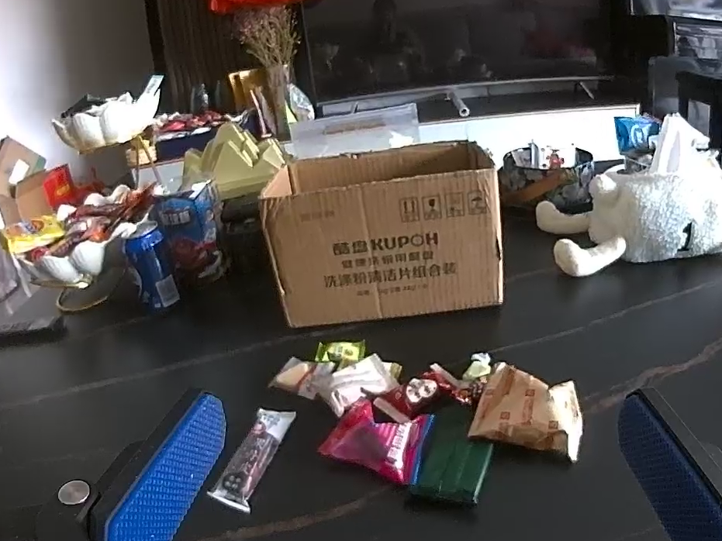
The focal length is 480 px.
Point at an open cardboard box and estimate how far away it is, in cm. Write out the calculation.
Pixel: (388, 238)
Edge pixels: (267, 248), (501, 220)
Apparent size = sqrt((501 - 267)^2 + (248 - 220)^2) = 236 px
Physical size: about 23.1 cm
Depth = focal length * physical size / apparent size = 480 * 23.1 / 236 = 47.0 cm
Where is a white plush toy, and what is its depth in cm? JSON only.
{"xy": [656, 218], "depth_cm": 51.8}
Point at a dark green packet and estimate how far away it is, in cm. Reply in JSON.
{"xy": [452, 466], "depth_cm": 31.2}
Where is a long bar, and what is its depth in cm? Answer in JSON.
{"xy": [253, 459], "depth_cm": 32.6}
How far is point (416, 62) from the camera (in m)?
1.776
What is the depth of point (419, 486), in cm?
30.0
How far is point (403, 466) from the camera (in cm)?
31.2
